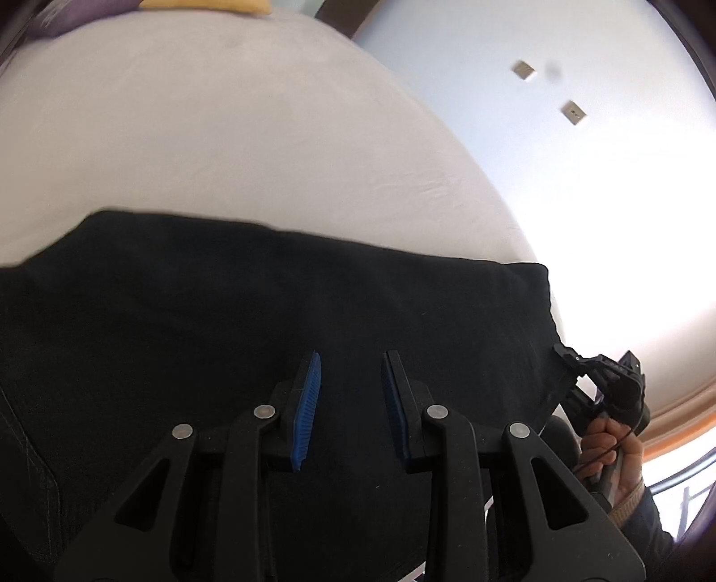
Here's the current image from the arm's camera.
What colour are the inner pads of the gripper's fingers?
Blue.
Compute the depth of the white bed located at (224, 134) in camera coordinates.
It's about 7.8 in away.
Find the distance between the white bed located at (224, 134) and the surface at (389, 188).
Around 6.9 in, point to point.
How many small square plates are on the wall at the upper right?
There are two small square plates on the wall.
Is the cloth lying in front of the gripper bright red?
No, it's black.
